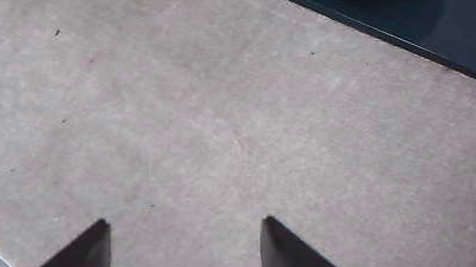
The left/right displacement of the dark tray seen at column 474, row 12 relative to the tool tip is 18 cm to the right.
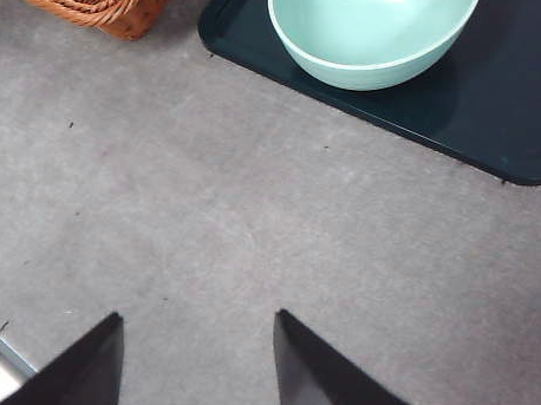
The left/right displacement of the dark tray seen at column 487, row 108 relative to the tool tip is 18 cm to the right.
